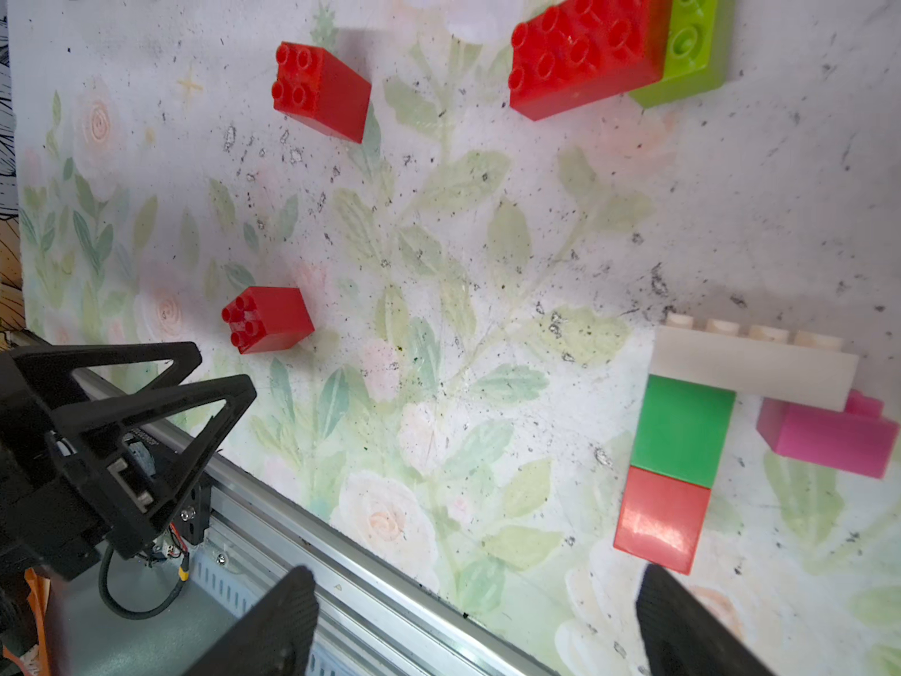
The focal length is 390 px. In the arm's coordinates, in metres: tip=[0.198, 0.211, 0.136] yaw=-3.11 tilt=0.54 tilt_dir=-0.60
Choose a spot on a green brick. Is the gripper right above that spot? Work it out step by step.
Green brick: pixel (688, 411)
Going straight down, the gripper lands at: (579, 428)
Gap right in the image ≈ 0.048 m
Gap up in the image ≈ 0.023 m
Image right, in the arm's axes = (cos(yaw), sin(yaw)) = (cos(-3.11), sin(-3.11)) = (-1.000, -0.032)
Image up, in the arm's axes = (-sin(yaw), cos(yaw)) = (0.032, -1.000)
Move = gap right × image right + gap up × image up = 0.048 × (-1.000, -0.032) + 0.023 × (0.032, -1.000) = (-0.047, -0.025) m
New position = tip + move = (0.198, 0.211) + (-0.047, -0.025) = (0.151, 0.186) m
Distance to move = √((-0.047)² + (-0.025)²) = 0.053 m
Lined up (within 0.02 m)? 0.053 ≥ 0.02, so no
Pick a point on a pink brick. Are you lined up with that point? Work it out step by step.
Pink brick: pixel (845, 440)
Going straight down, the gripper lands at: (579, 428)
Gap right in the image ≈ 0.097 m
Gap up in the image ≈ 0.020 m (as if seen from straight overhead; perspective puts the point's pixel below the landing spot)
Image right, in the arm's axes = (cos(yaw), sin(yaw)) = (cos(-3.11), sin(-3.11)) = (-1.000, -0.032)
Image up, in the arm's axes = (-sin(yaw), cos(yaw)) = (0.032, -1.000)
Move = gap right × image right + gap up × image up = 0.097 × (-1.000, -0.032) + 0.020 × (0.032, -1.000) = (-0.096, -0.023) m
New position = tip + move = (0.198, 0.211) + (-0.096, -0.023) = (0.102, 0.188) m
Distance to move = √((-0.096)² + (-0.023)²) = 0.099 m
Lined up (within 0.02 m)? 0.099 ≥ 0.02, so no
